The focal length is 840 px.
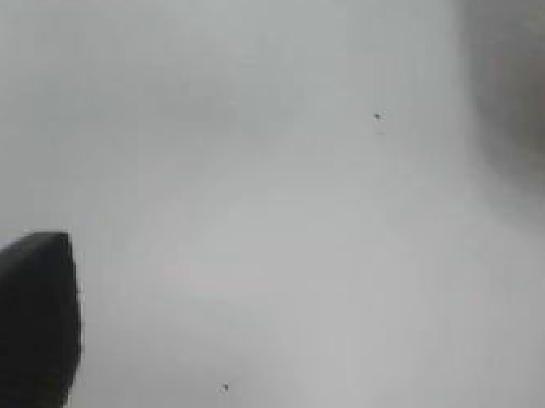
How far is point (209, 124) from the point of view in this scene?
455 mm

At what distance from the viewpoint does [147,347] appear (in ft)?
1.267

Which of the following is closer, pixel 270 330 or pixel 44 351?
pixel 44 351

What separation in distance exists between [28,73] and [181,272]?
0.500 ft

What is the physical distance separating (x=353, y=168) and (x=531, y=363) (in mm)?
131

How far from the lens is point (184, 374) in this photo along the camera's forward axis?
1.244ft

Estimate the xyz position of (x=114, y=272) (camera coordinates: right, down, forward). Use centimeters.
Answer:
(-7.2, 3.1, 40.6)

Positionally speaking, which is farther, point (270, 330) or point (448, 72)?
point (448, 72)

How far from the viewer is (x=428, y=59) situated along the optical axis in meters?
0.484

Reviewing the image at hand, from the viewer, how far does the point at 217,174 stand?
43.7cm

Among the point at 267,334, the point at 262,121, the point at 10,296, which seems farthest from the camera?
the point at 262,121

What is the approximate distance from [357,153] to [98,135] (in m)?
0.136

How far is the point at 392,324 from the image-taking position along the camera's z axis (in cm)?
39.2

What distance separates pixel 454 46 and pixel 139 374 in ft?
0.850

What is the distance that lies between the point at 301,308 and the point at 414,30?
0.644 feet

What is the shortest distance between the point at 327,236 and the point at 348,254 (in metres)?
0.014

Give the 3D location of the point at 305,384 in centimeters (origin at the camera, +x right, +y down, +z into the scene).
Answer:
(1.5, 7.8, 37.6)

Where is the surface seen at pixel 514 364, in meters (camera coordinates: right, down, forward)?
(0.109, 0.072, 0.380)

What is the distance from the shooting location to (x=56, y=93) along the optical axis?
1.527 ft

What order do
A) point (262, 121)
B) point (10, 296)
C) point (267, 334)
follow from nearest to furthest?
point (10, 296) < point (267, 334) < point (262, 121)

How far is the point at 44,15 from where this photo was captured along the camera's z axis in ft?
1.628

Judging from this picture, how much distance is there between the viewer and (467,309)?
39.6 centimetres

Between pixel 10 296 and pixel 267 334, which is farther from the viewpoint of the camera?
pixel 267 334
